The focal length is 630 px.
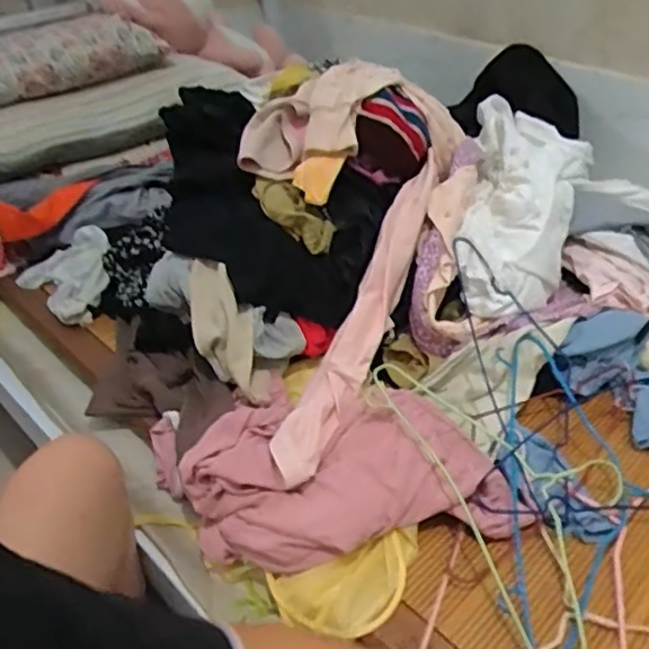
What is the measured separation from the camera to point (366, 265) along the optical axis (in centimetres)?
86.6

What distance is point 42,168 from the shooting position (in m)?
1.172

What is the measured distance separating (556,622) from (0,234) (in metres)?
1.019

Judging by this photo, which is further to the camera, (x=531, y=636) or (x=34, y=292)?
(x=34, y=292)

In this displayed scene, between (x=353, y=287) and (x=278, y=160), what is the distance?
0.209 m

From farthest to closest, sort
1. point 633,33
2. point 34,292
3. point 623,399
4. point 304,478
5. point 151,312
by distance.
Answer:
point 633,33
point 34,292
point 151,312
point 623,399
point 304,478

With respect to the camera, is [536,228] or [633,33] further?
[633,33]

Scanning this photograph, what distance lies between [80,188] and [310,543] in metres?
0.769

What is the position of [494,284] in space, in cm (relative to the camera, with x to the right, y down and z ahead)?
(22.9, -5.4, 85.7)

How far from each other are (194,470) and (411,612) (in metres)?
0.265

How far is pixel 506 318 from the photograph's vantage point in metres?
0.845

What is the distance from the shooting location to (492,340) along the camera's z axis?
2.729ft

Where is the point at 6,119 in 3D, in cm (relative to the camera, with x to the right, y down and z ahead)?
(-56.2, -36.1, 112.0)

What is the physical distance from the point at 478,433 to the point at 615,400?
0.203 meters

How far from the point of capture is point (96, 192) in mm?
1145

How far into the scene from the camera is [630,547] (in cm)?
67.5

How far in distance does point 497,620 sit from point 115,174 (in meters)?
0.959

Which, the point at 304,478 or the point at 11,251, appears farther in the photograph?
the point at 11,251

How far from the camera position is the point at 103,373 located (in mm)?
924

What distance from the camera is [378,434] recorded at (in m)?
0.732

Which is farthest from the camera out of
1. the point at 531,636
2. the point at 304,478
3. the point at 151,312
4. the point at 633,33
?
the point at 633,33

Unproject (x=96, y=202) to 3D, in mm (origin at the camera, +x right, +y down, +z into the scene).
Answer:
(-412, -221, 1146)

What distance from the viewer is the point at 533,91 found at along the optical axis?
55.28 inches
